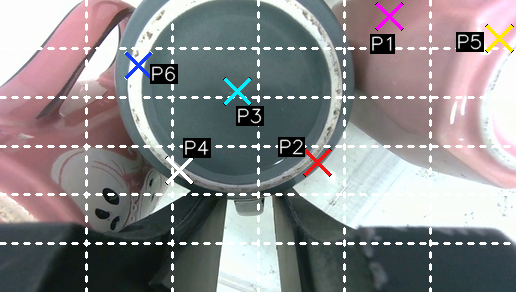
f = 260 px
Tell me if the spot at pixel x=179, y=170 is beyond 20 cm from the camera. No
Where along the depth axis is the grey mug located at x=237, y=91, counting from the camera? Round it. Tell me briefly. Its depth is about 9 cm.
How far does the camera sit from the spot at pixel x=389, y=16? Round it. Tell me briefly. 9 cm.
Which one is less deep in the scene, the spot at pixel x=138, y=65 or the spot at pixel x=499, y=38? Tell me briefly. The spot at pixel x=499, y=38 sits closer.
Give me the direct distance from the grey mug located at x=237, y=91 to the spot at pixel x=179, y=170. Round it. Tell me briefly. Around 4 cm.
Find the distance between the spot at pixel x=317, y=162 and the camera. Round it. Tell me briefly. It's roughly 10 cm from the lens.
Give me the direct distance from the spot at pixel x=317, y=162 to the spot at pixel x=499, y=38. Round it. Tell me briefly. Straight line: 6 cm.
